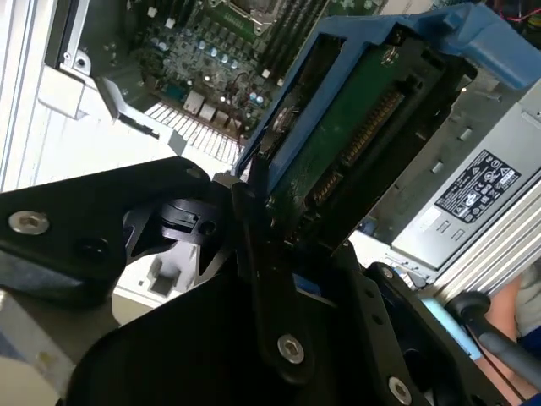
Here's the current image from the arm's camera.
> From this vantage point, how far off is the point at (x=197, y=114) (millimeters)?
391
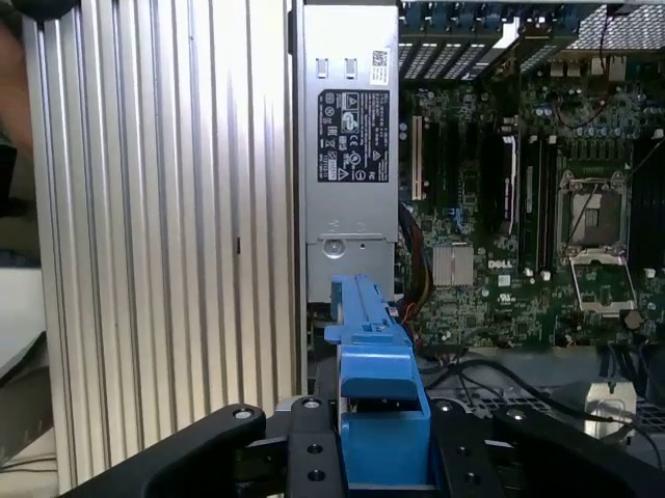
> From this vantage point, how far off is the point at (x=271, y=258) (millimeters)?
477
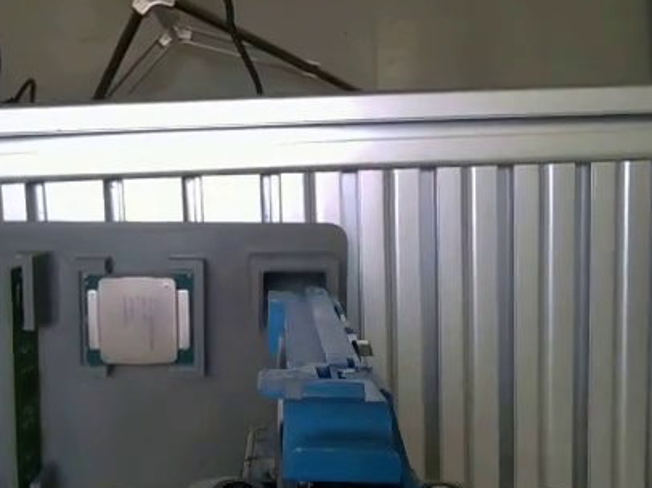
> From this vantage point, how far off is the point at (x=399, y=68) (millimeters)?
1172
